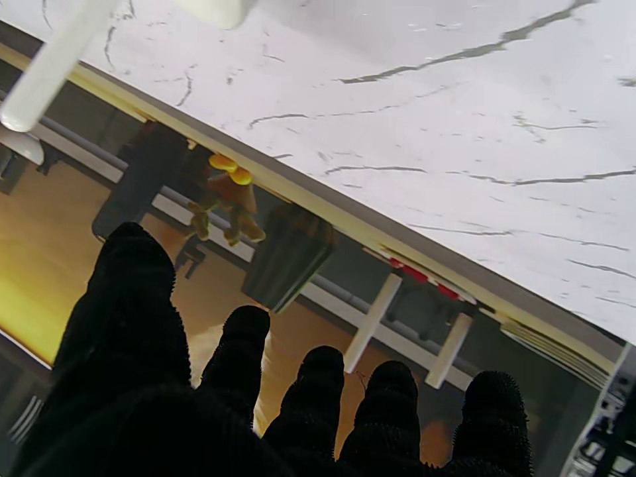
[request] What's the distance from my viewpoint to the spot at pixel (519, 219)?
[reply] Roughly 0.244 metres
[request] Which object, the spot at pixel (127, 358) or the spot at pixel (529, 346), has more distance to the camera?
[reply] The spot at pixel (529, 346)
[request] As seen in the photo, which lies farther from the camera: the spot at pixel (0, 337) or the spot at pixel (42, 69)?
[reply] The spot at pixel (0, 337)
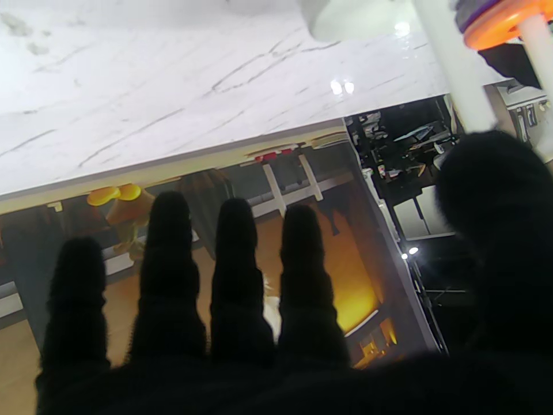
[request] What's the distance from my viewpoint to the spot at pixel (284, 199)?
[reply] Roughly 0.773 metres
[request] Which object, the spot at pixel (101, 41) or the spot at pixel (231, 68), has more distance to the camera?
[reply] The spot at pixel (231, 68)
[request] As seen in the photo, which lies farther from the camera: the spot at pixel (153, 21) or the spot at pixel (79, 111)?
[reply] The spot at pixel (79, 111)
